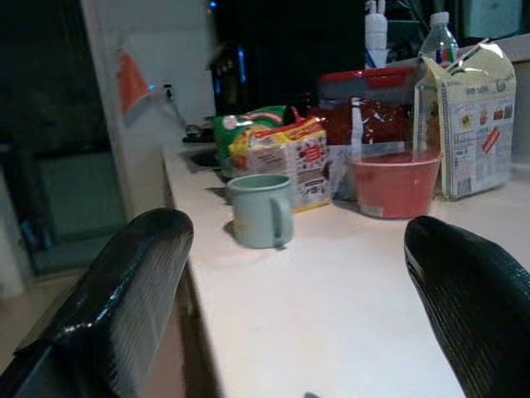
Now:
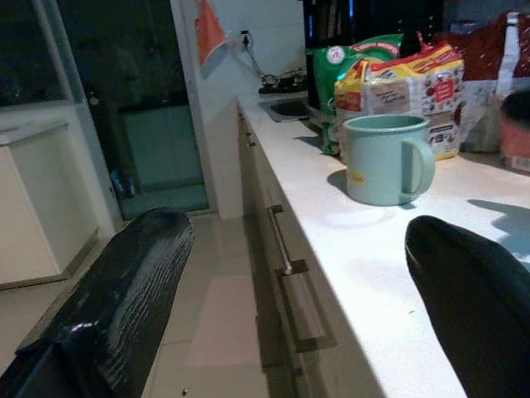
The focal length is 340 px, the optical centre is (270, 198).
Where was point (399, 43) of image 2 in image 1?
[282, 113]
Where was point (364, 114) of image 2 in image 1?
[249, 172]
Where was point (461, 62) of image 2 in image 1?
[323, 132]
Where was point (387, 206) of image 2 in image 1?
[265, 248]
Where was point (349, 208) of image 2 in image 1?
[234, 252]
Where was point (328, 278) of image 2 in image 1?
[203, 310]
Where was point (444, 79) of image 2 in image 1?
[311, 144]
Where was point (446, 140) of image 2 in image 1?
[320, 191]
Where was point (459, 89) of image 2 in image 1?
[324, 152]
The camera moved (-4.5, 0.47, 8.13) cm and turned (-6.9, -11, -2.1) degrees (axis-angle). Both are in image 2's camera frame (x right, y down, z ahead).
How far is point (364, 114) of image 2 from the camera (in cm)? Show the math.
In image 1: (249, 172)
Lens distortion: small
Without the rotation = (249, 172) rotated by (6.9, 11, 2.1) degrees = (317, 130)
Disparity in x = 317 − 364 = -47 px
Pixels from centre = 317 − 270 = 47 px
Depth = (focal length × move right − pixels from centre × move ahead) ÷ disparity = (340 × (-4.5) − 47 × 8.13) ÷ (-47) = (-1530 − 382.11) ÷ (-47) = -1912.11 ÷ (-47) = 40.7 cm
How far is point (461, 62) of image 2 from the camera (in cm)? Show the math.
In image 1: (323, 132)
Lens distortion: small
Without the rotation = (323, 132) rotated by (6.9, 11, 2.1) degrees = (399, 87)
Disparity in x = 399 − 461 = -62 px
Pixels from centre = 399 − 270 = 129 px
Depth = (focal length × move right − pixels from centre × move ahead) ÷ disparity = (340 × (-4.5) − 129 × 8.13) ÷ (-62) = (-1530 − 1048.77) ÷ (-62) = -2578.77 ÷ (-62) = 41.6 cm
